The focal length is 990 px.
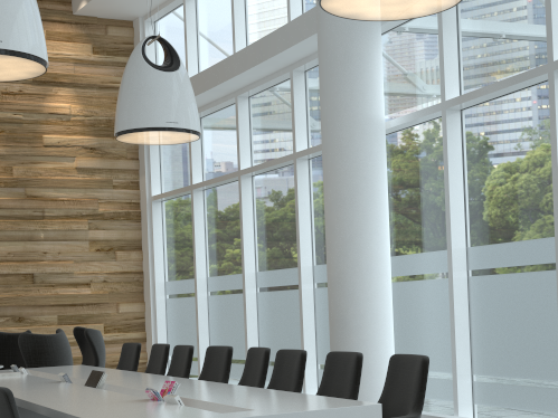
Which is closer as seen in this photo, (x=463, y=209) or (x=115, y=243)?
(x=463, y=209)

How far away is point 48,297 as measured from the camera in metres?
15.9

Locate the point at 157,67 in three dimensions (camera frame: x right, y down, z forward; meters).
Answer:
(-1.21, -1.39, 10.14)

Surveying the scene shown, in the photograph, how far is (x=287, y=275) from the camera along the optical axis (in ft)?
42.1

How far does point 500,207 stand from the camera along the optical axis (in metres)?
8.94

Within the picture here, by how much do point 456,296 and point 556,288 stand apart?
4.30ft

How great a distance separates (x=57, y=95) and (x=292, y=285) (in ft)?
19.2

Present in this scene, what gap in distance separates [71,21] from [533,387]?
35.5 ft

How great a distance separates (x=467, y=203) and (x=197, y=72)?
6.95m

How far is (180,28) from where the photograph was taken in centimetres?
1592

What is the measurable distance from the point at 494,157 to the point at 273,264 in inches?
189

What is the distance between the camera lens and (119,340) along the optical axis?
53.3ft

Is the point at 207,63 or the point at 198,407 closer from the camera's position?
the point at 198,407

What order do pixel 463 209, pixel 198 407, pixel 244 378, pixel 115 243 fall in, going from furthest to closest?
pixel 115 243, pixel 463 209, pixel 244 378, pixel 198 407

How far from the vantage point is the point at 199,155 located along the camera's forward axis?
15206 millimetres

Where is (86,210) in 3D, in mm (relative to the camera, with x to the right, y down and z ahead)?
(-3093, 44, 16271)

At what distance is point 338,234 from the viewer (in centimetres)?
990

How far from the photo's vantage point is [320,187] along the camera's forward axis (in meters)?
12.1

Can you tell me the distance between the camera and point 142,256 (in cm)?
1656

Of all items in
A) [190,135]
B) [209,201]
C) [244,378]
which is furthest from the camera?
[209,201]

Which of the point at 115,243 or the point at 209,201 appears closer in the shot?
the point at 209,201

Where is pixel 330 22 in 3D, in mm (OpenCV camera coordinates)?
(521, -1846, 10101)

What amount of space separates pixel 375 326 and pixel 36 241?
7.84m
